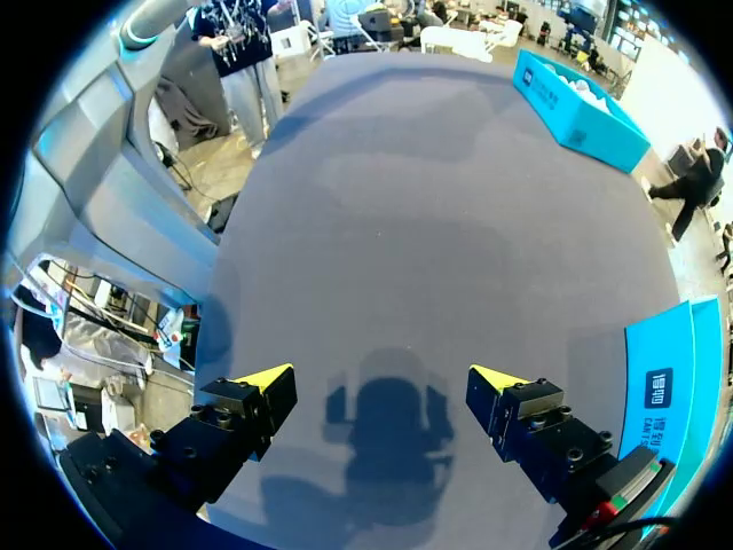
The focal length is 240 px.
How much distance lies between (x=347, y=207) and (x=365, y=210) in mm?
27

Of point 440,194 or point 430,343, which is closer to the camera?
point 430,343

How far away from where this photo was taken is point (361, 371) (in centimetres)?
24.4

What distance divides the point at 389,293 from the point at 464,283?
0.09 metres

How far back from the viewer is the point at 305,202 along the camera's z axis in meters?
0.33

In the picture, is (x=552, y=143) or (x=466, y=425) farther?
(x=552, y=143)

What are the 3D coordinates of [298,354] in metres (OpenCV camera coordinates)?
(-0.096, 0.082, 0.253)

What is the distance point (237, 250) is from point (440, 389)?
12.91 inches

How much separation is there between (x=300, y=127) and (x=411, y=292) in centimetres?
41.6

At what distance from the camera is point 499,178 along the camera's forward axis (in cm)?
32.9

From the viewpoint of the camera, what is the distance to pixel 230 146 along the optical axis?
1.65 meters

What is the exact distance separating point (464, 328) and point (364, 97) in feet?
1.74

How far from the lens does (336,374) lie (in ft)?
0.80

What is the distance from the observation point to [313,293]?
279 mm

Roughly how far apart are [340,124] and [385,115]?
92 mm

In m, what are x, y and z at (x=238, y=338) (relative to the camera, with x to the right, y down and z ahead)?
(-0.184, 0.072, 0.262)

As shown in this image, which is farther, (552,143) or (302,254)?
(552,143)

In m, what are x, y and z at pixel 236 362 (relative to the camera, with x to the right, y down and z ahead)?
(-0.184, 0.102, 0.251)

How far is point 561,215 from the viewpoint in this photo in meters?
0.30

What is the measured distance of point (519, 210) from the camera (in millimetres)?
305

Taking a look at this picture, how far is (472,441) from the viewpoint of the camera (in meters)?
0.21

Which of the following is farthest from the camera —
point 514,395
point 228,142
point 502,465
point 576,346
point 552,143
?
point 228,142

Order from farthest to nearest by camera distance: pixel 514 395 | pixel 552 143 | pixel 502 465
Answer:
pixel 552 143 > pixel 502 465 > pixel 514 395
